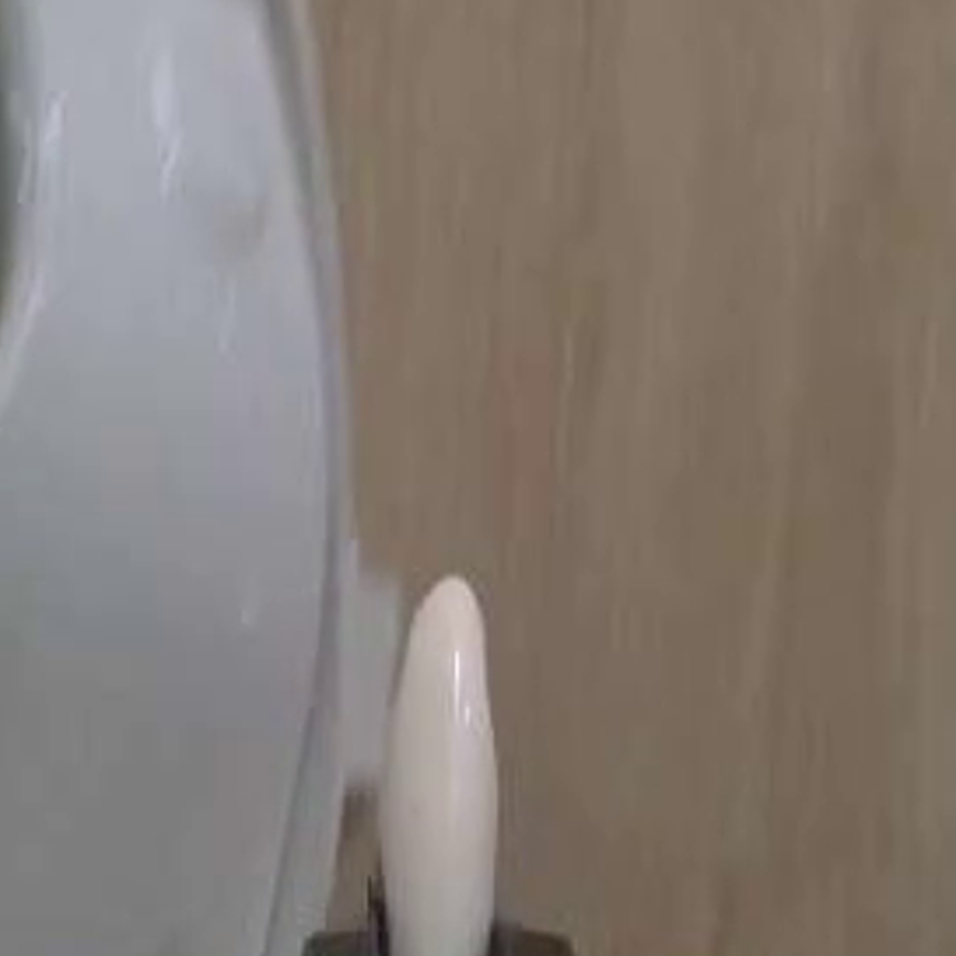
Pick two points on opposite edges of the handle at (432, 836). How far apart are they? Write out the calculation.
Actual span ≈ 2.2 cm
Opposite edges: (379, 836), (499, 836)
Span in the image = 499 - 379 = 120 px
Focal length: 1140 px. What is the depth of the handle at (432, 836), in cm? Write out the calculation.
Distance from the camera = focal length × actual span / span in the image = 1140 × 2.2 / 120 = 20.9 cm
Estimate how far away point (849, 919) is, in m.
0.477
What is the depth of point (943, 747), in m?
0.460
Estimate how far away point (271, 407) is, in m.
0.278
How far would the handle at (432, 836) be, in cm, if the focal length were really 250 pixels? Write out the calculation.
Distance from the camera = focal length × actual span / span in the image = 250 × 2.2 / 120 = 4.6 cm
